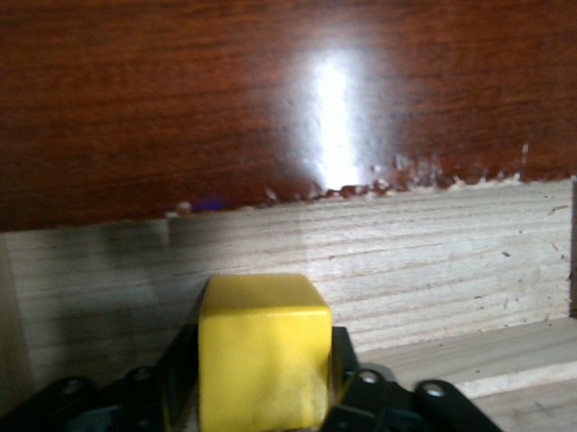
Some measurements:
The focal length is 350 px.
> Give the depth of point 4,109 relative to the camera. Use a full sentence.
In camera coordinates, point 4,109 has a depth of 7.5 centimetres.
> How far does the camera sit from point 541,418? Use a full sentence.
Point 541,418 has a depth from the camera of 14.3 centimetres.
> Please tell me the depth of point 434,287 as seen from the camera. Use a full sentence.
From where the picture was taken, point 434,287 is about 18.9 centimetres away.
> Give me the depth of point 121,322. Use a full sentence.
Relative to the camera, point 121,322 sits at a depth of 16.6 centimetres.
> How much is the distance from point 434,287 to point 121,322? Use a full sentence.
The real-world distance between point 434,287 and point 121,322 is approximately 16.1 centimetres.
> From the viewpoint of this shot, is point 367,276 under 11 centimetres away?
no
